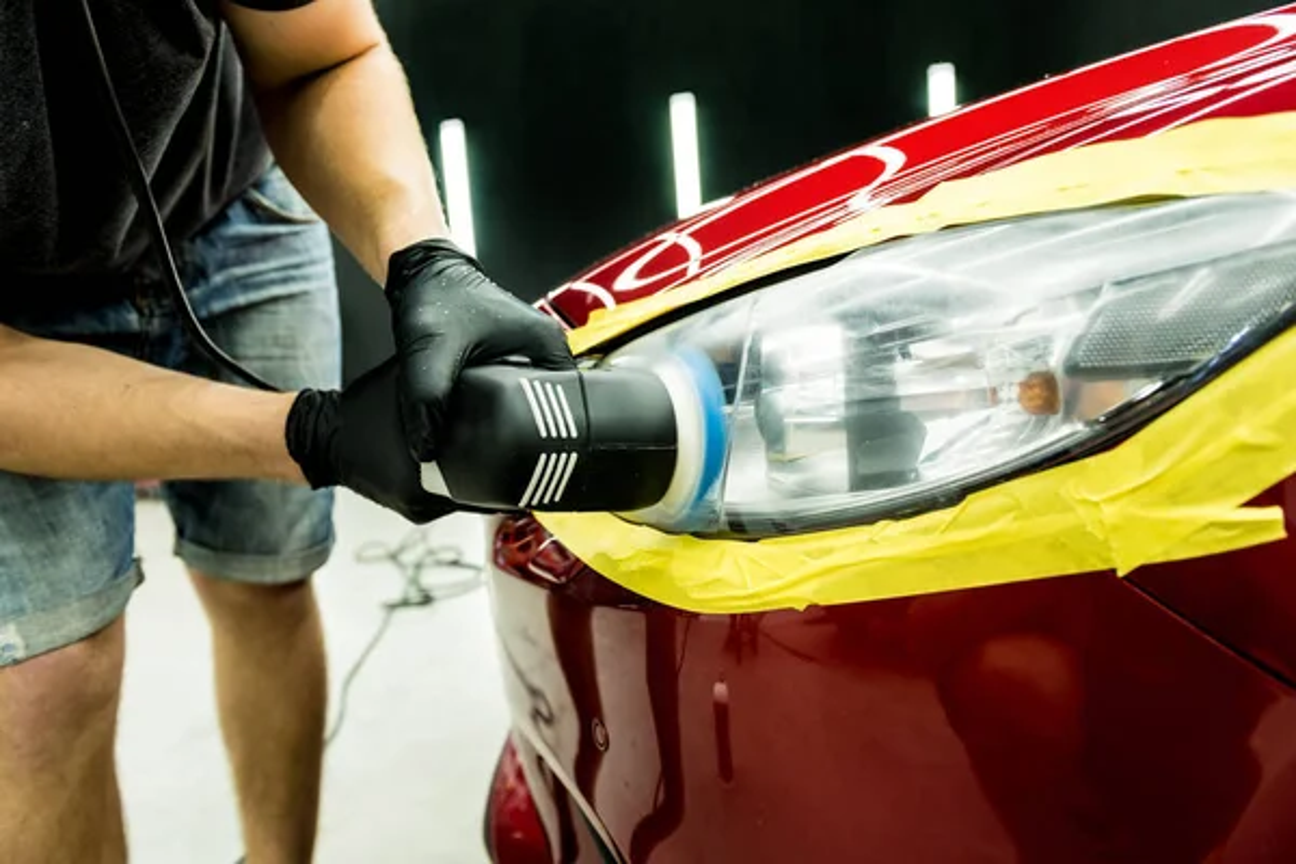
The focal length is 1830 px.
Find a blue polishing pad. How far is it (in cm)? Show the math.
Pixel: (709, 420)
Edge pixels: (700, 351), (705, 497)
Size in pixels = √((705 - 700)² + (497 - 351)²) = 146 px
Actual size ≈ 10.2 cm
Distance from the camera = focal length × actual size / size in pixels = 1830 × 10.2 / 146 = 127.8 cm
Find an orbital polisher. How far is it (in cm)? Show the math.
Pixel: (586, 439)
Edge pixels: (439, 448), (726, 430)
Size in pixels = √((726 - 439)² + (448 - 430)²) = 288 px
Actual size ≈ 19.5 cm
Distance from the camera = focal length × actual size / size in pixels = 1830 × 19.5 / 288 = 123.9 cm
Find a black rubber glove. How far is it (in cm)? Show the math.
Pixel: (456, 331)
Edge pixels: (426, 461), (474, 260)
Size in pixels = √((474 - 426)² + (461 - 260)²) = 207 px
Actual size ≈ 15.3 cm
Distance from the camera = focal length × actual size / size in pixels = 1830 × 15.3 / 207 = 135.3 cm
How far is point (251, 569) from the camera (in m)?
1.97
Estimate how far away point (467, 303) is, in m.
1.38
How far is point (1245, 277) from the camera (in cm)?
112.4
